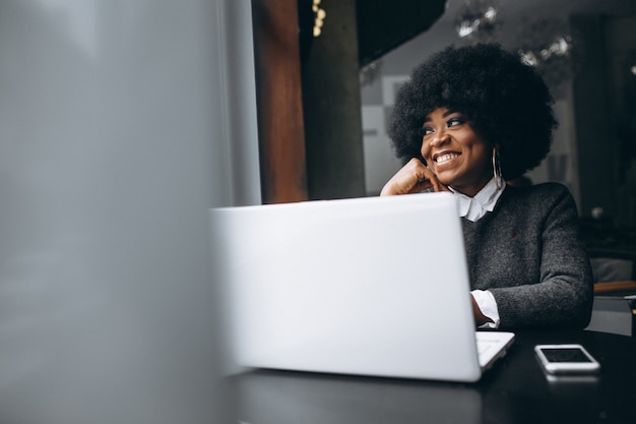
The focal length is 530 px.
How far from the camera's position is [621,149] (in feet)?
19.8

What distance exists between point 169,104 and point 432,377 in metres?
0.51

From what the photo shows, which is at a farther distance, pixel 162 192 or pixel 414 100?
pixel 414 100

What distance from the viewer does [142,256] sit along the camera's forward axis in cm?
40

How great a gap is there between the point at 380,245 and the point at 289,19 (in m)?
1.84

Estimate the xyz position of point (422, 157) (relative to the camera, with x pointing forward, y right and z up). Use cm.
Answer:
(175, 35, 18)

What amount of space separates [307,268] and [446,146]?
0.89 metres

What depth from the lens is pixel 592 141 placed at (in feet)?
19.9

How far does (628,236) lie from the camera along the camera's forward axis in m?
4.20

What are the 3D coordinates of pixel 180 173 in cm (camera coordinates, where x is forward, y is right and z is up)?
(41, -11, 3)

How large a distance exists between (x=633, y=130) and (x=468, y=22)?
2.76 meters

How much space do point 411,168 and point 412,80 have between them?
341 millimetres

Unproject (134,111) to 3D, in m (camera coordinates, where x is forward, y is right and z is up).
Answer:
(0.40, -0.14, 0.08)

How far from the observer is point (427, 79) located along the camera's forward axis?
5.36 feet

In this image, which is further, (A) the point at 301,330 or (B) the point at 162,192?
(A) the point at 301,330

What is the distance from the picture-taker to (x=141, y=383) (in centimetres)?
40

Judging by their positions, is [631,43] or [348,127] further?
[631,43]

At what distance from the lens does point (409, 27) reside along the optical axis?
3742 millimetres

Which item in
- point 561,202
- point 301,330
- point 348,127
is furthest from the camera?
point 348,127

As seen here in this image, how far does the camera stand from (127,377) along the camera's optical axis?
15.8 inches

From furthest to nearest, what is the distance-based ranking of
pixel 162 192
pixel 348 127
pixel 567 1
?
pixel 567 1
pixel 348 127
pixel 162 192

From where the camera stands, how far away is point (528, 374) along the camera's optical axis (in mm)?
760

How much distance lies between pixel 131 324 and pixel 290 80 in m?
1.95
